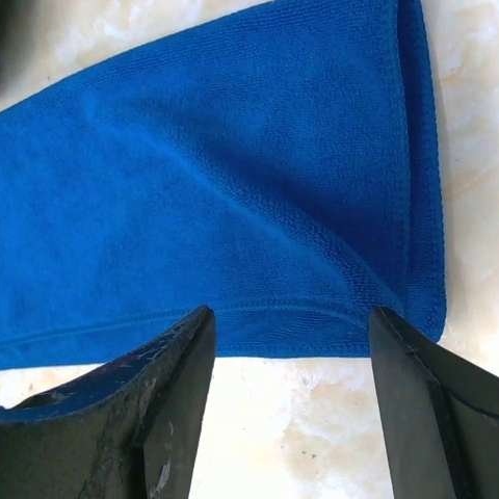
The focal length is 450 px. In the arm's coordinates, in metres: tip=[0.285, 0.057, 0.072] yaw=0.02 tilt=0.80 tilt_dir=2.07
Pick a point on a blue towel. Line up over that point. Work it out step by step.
Blue towel: at (209, 176)
Going straight down, the gripper lands at: (336, 287)
Error right in the picture: about -0.062 m
Error up in the picture: about 0.044 m
Picture right, in the arm's axes = (cos(yaw), sin(yaw)) = (cos(0.02), sin(0.02)) = (1.000, 0.020)
Picture up, in the arm's axes = (-sin(yaw), cos(yaw)) = (-0.020, 1.000)
Move = error right * picture right + error up * picture up = -0.062 * (1.000, 0.020) + 0.044 * (-0.020, 1.000) = (-0.063, 0.043) m
Target = tip + move = (0.285, 0.057) + (-0.063, 0.043) = (0.222, 0.100) m
Distance to move = sqrt((-0.063)^2 + 0.043^2) = 0.076 m
Lined up before moving (within 0.02 m)? 0.076 >= 0.02, so no
